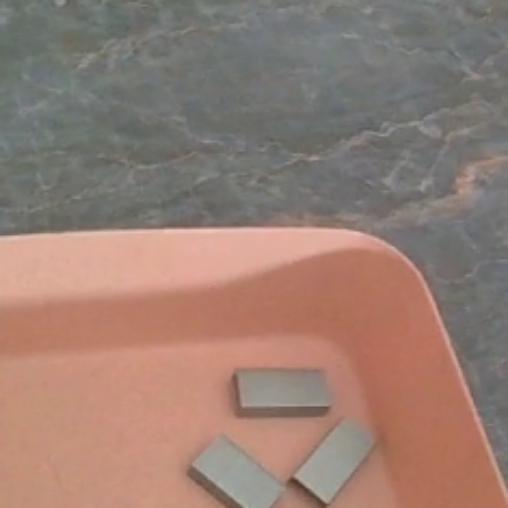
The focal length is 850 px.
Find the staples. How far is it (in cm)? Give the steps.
Location: (236, 478)
Edge pixels: (201, 453), (272, 507)
Size in the image = √((272 - 201)² + (507 - 453)²) = 89 px
True size ≈ 2.3 cm
Distance = focal length × true size / size in the image = 850 × 2.3 / 89 = 22.0 cm
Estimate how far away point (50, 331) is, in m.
0.22
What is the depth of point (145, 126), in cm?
28.7
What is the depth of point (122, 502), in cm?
21.4
